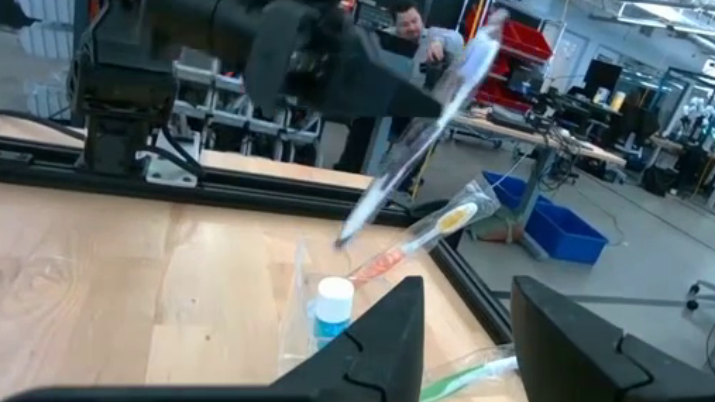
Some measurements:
Which way is the white cap from the gripper, left or right? Answer in a sentence.
It's left for the white cap.

How far does the hand need to go straight ahead to be even with the white cap in cm? Tell me briefly.
Around 15.2 centimeters forward.

